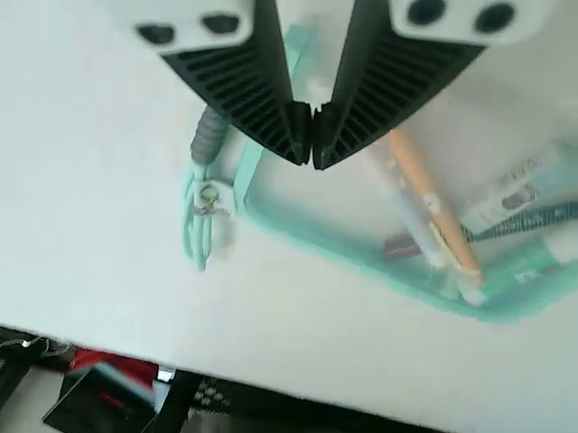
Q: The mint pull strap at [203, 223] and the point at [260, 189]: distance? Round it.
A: Approx. 0.05 metres.
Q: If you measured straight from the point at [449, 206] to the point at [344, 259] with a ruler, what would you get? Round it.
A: Approx. 0.08 metres.
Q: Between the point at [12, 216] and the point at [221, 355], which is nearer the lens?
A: The point at [12, 216].
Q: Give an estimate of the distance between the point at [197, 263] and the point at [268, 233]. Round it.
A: Approx. 0.07 metres.
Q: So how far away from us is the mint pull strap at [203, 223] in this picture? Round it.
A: Approx. 0.29 metres.
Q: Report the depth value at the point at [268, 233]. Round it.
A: Approx. 0.29 metres.
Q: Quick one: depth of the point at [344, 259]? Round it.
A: Approx. 0.29 metres.
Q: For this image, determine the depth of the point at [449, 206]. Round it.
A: Approx. 0.26 metres.
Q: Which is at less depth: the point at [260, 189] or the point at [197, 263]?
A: The point at [260, 189].
